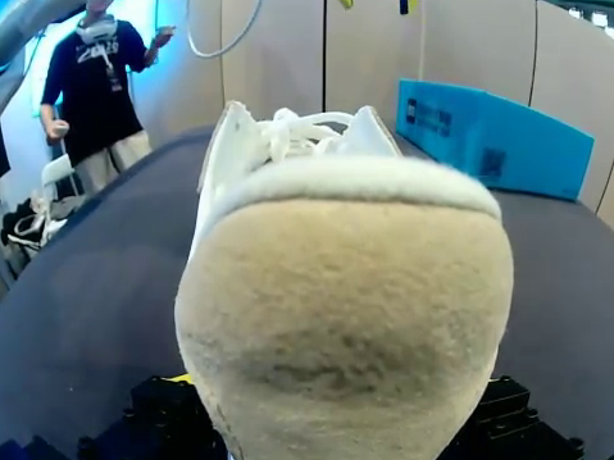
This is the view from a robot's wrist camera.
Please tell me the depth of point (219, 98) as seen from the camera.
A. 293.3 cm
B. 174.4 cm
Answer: B.
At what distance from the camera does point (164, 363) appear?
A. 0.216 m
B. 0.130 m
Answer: B.
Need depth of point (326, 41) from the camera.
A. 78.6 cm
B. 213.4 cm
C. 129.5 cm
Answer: C.
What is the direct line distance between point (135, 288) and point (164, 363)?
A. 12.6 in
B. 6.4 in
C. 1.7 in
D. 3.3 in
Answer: D.
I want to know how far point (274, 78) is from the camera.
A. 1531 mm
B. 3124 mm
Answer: A.
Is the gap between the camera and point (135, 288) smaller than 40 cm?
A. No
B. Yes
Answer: B.
